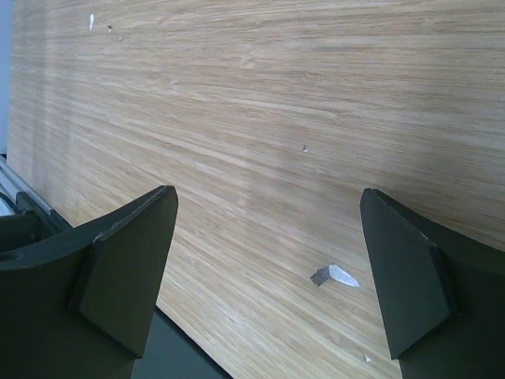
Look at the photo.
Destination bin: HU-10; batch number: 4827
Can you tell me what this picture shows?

Two dark gripper fingers are held over a light brown wood-grain surface with a few tiny scraps on it.

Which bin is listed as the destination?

HU-10

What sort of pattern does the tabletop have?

Streaky wood grain

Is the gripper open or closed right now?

The gripper is open, with a gap between its two fingers.

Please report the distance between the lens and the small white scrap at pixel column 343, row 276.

6.5 in

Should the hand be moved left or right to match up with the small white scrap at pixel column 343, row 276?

Right

